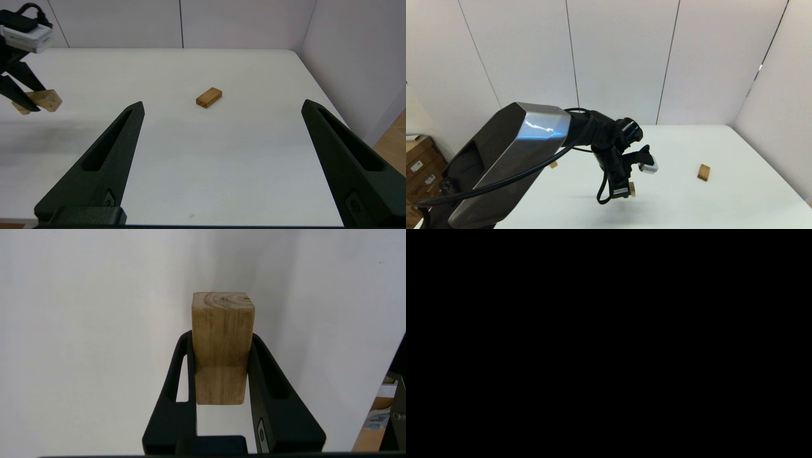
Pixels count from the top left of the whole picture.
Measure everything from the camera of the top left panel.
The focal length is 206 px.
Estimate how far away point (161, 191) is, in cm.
28.6
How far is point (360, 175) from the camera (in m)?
0.073
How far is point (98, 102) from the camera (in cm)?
45.2
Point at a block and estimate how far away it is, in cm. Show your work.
Location: (208, 97)
Endpoints: (198, 105), (219, 89)
Apparent size = sqrt((219 - 198)^2 + (105 - 89)^2) = 26 px
Actual size ≈ 5.9 cm
Distance from the camera = focal length * actual size / apparent size = 206 * 5.9 / 26 = 46.7 cm
